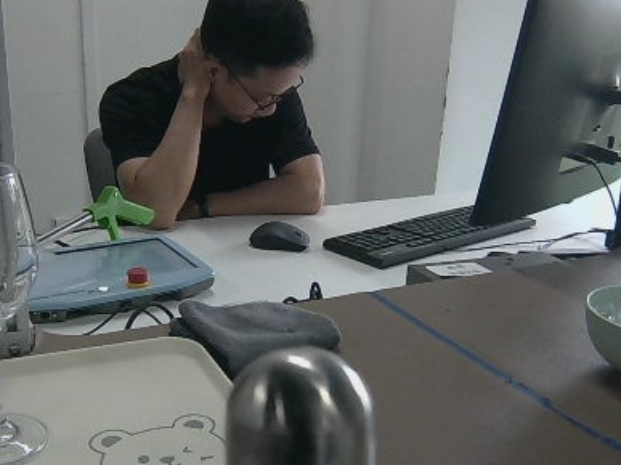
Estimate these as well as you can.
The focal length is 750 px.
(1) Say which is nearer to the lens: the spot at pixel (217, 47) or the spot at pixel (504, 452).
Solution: The spot at pixel (504, 452)
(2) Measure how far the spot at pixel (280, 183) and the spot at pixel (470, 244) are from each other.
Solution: 39 cm
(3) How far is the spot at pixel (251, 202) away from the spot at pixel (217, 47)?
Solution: 37 cm
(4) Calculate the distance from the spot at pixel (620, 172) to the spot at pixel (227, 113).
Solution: 66 cm
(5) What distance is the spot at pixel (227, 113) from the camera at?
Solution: 135 cm
